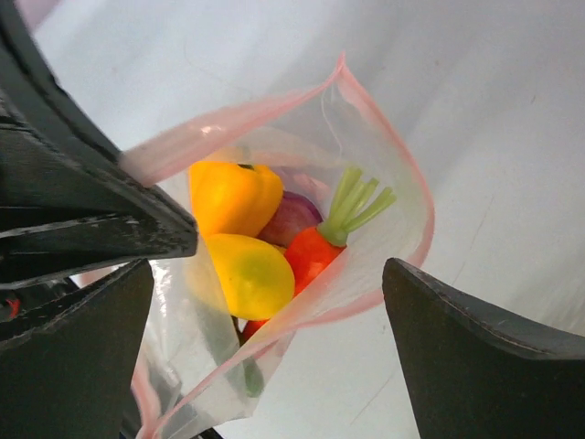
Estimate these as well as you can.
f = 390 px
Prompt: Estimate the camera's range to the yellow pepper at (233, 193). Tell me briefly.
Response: It's about 11.6 in away.

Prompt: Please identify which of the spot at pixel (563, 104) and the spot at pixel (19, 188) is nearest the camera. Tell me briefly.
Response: The spot at pixel (19, 188) is closest.

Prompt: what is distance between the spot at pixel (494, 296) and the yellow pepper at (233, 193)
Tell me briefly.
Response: About 10.4 in.

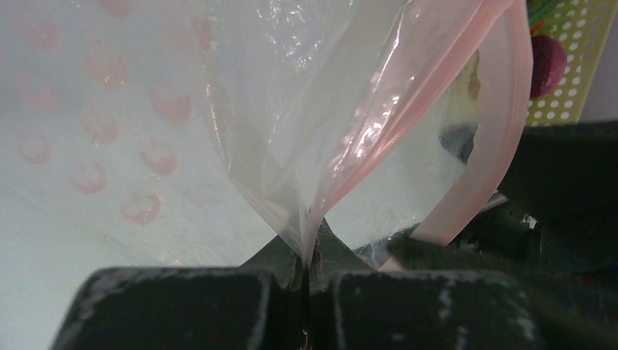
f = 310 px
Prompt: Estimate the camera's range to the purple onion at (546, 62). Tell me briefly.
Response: It's about 14.4 in away.

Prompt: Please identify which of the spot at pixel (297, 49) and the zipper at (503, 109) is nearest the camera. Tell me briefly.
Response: The zipper at (503, 109) is closest.

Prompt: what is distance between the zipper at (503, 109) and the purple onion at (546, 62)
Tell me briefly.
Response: About 10.0 in.

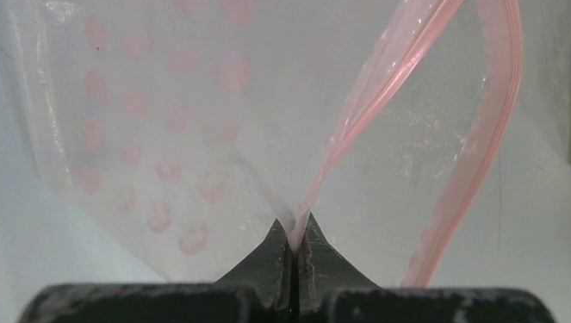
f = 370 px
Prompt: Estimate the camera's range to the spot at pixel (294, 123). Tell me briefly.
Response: It's about 13.2 in away.

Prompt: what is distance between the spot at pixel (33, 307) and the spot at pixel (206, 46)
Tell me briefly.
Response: About 12.5 in.

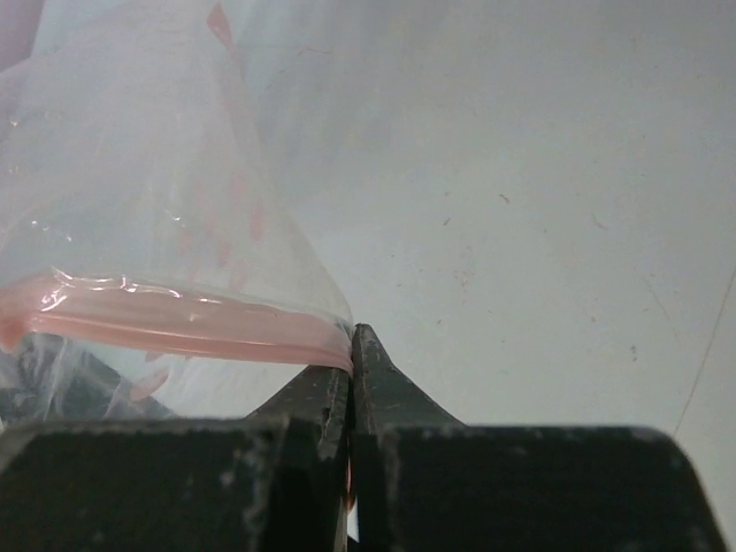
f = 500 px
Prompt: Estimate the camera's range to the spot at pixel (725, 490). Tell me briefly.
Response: It's about 9.5 in away.

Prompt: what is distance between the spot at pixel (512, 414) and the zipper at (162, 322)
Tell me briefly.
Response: About 8.7 in.

